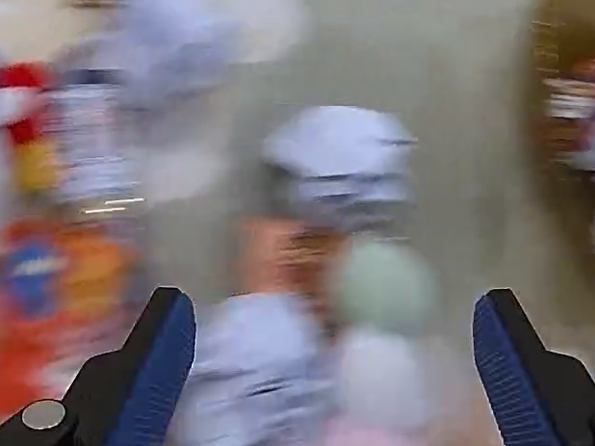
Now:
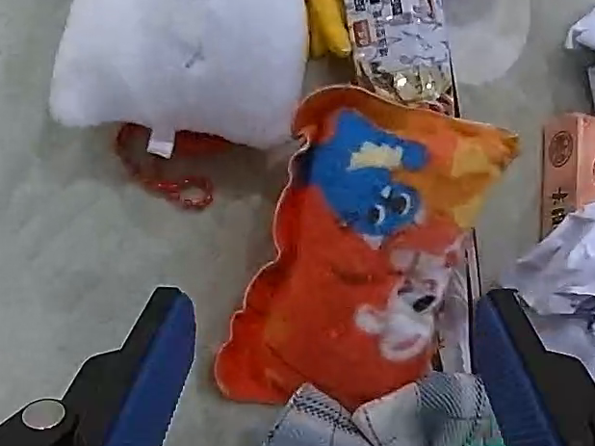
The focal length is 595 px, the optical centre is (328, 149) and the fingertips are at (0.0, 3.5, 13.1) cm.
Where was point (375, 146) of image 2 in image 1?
[44, 259]
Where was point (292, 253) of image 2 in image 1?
[2, 329]
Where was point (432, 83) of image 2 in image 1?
[97, 209]
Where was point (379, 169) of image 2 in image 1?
[46, 274]
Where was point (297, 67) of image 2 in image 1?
out of view
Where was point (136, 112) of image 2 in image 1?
out of view
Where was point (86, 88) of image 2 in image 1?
out of view
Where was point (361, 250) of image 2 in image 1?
[33, 329]
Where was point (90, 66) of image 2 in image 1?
out of view
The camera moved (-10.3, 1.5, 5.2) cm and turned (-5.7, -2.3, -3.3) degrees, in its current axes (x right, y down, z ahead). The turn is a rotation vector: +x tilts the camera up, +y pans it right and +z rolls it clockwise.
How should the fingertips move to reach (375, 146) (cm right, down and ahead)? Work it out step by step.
Same point in image 1: (44, 259)
Lens distortion: too large to triangulate
Estimated depth ~ 13.8 cm
Right of the camera = (x - centre x) * depth / focal length = (375 - 328) * 13.8 / 595 = 1.1 cm
Down from the camera = (y - centre y) * depth / focal length = (146 - 149) * 13.8 / 595 = -0.1 cm
From the fingertips = (right, down, depth) - fingertips = (1.1, -0.1, 13.8) - (0.0, 3.5, 13.1) = (1.1, -3.6, 0.7) cm
Between the fingers? no
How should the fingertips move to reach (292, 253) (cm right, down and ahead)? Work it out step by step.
Same point in image 1: (2, 329)
Lens distortion: too large to triangulate
Estimated depth ~ 13.9 cm
Right of the camera = (x - centre x) * depth / focal length = (292 - 328) * 13.9 / 595 = -0.8 cm
Down from the camera = (y - centre y) * depth / focal length = (253 - 149) * 13.9 / 595 = 2.4 cm
From the fingertips = (right, down, depth) - fingertips = (-0.8, 2.4, 13.9) - (0.0, 3.5, 13.1) = (-0.8, -1.1, 0.8) cm
Between the fingers? maybe
